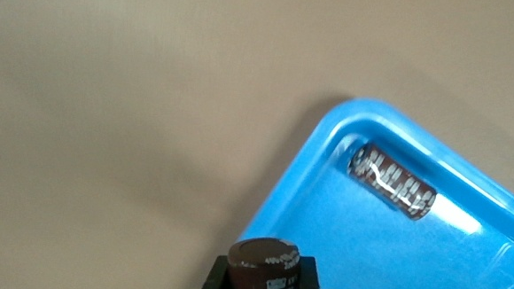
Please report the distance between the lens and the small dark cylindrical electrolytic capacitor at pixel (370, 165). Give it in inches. Approximately 9.2 in.
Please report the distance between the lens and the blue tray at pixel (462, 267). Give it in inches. Approximately 10.9 in.
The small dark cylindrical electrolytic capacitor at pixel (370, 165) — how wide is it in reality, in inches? Approximately 0.9 in.
